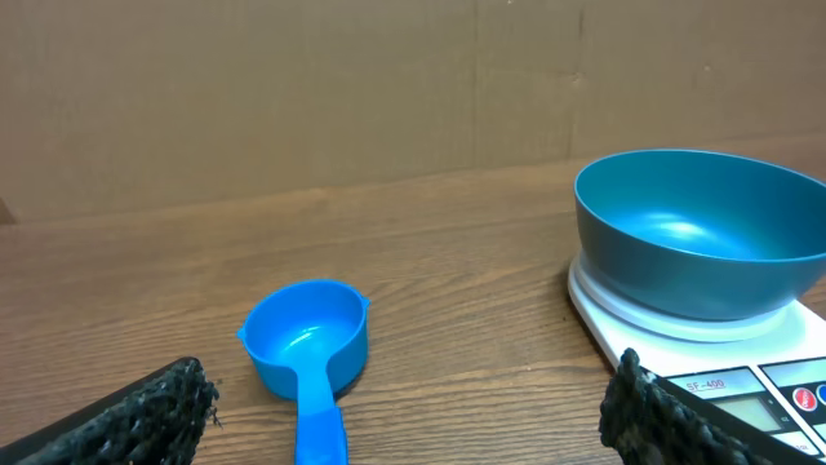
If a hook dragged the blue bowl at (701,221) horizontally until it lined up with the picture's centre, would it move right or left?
left
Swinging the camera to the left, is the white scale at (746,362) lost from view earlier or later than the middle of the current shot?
earlier
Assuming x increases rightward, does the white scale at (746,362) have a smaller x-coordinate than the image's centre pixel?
no
